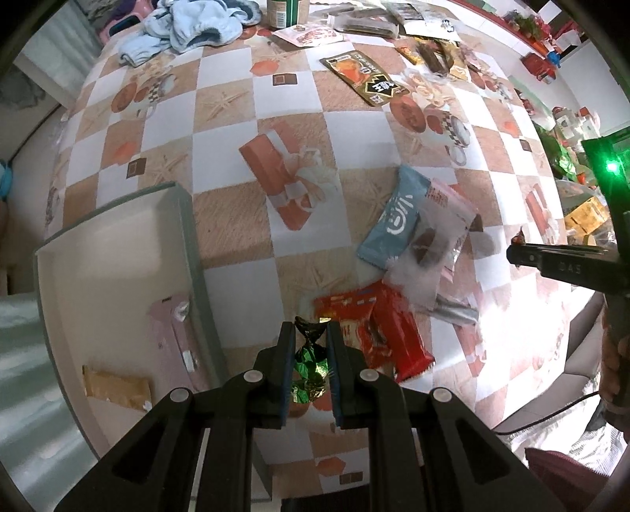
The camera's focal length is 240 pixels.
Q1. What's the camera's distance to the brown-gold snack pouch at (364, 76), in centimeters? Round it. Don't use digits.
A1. nineteen centimetres

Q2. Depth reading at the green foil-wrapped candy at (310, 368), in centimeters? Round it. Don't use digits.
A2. eleven centimetres

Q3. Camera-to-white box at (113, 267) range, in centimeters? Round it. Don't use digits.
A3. seventeen centimetres

